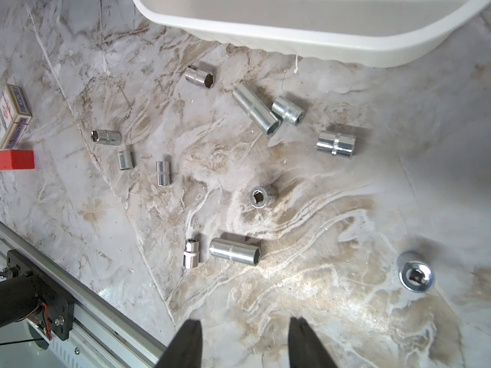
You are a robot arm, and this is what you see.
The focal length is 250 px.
Q1. Tell me the along-axis distance from the gripper's tips to the long socket at (242, 253).
A) 4.5 inches
B) 1.3 inches
C) 3.0 inches
D) 1.9 inches
A1. A

Q2. How big is the sideways gap from the hand to the long socket at (242, 253), and which way? Give it in inches.
A2. left by 0.2 inches

